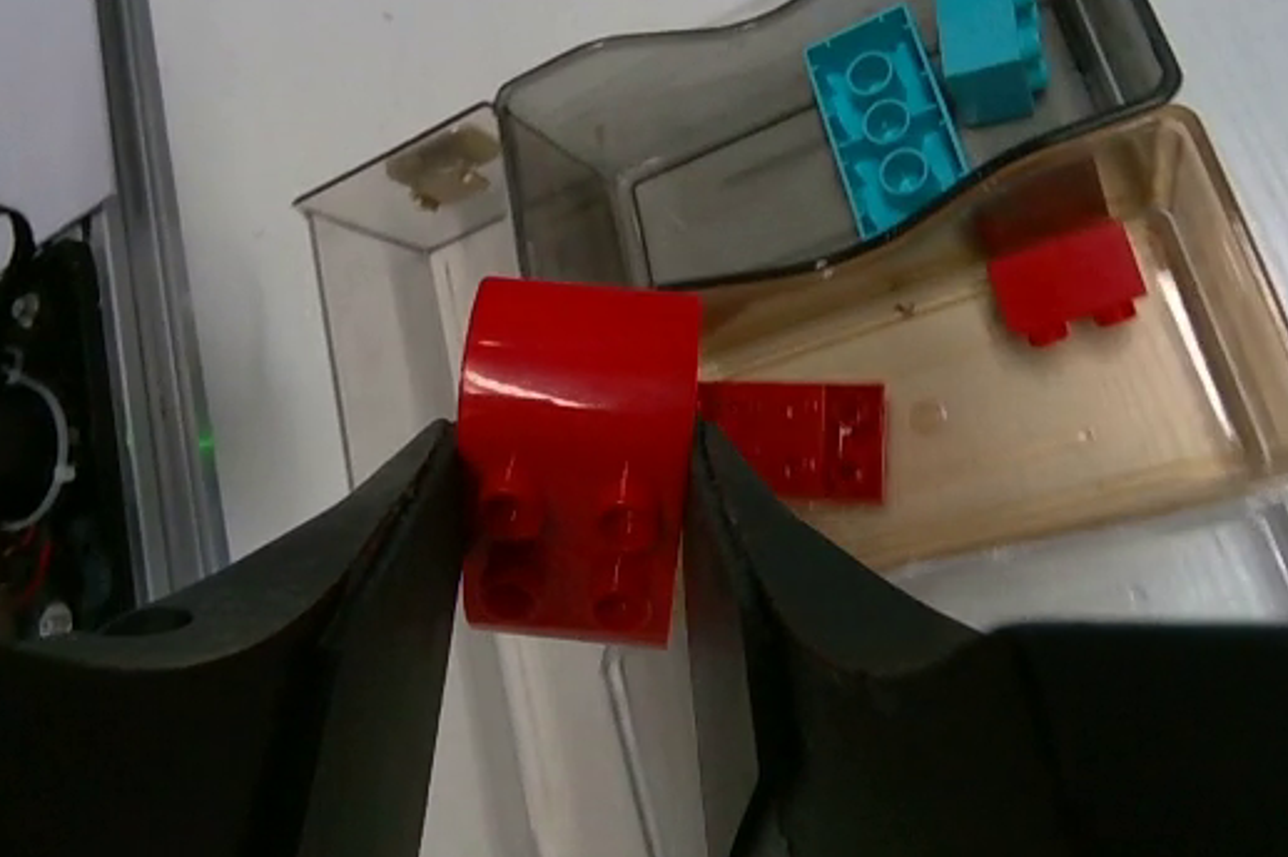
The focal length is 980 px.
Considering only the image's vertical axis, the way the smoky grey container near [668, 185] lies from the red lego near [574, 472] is up.
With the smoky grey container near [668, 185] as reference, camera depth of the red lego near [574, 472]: closer.
